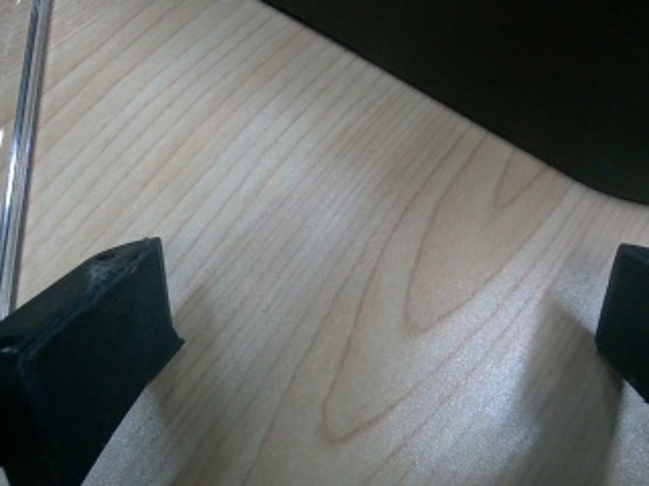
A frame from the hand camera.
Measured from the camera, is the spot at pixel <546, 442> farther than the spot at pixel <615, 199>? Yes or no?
No.
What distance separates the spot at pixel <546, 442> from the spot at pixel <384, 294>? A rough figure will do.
44 mm.
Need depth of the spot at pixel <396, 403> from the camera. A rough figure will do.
90 mm.
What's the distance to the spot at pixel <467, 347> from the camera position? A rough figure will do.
94 mm.
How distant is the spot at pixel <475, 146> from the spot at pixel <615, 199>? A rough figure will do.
37 mm.
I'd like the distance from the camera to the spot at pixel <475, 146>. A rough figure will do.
116 mm.
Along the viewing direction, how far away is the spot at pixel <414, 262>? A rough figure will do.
103 mm.
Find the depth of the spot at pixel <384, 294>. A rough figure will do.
100 mm.
